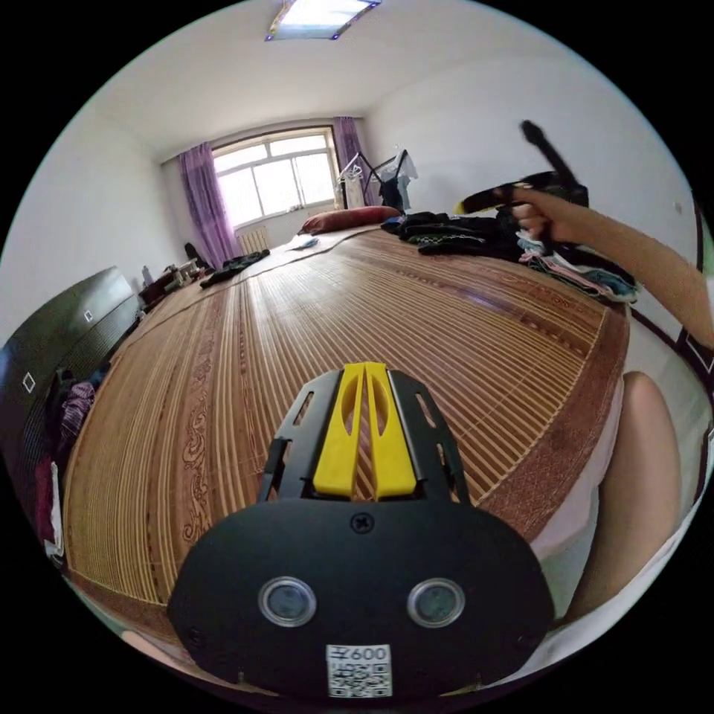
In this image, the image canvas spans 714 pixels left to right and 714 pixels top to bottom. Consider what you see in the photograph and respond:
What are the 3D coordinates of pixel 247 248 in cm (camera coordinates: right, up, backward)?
(-227.9, 232.5, -349.1)

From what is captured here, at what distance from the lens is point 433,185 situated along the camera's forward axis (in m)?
2.31

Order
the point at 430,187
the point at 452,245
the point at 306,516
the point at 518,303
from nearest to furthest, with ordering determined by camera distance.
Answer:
the point at 306,516
the point at 518,303
the point at 452,245
the point at 430,187

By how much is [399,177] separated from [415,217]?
2.58 m

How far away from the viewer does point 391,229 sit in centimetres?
95.1

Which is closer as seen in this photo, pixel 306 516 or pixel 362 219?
pixel 306 516

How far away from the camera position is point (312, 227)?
1.44 m

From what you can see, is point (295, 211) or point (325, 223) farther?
point (295, 211)

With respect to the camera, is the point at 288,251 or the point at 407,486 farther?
the point at 288,251

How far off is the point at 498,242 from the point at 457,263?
250mm

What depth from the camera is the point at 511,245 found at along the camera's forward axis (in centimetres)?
54.2

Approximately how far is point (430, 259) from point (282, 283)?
20.50 inches

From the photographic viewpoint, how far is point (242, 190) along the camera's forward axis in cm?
293.6

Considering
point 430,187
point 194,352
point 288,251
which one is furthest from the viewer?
point 430,187

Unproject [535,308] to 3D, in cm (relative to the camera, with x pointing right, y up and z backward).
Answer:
(34.9, 11.2, -32.9)

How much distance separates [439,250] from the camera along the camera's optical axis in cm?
62.2

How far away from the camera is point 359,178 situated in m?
2.62

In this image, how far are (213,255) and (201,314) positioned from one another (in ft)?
12.46

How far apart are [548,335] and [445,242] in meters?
0.50

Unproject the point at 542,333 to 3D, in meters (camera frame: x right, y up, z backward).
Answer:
(0.306, 0.052, -0.275)

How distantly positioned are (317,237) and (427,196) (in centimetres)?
241.7

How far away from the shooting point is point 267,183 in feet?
9.99

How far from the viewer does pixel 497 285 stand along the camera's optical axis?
16.55 inches
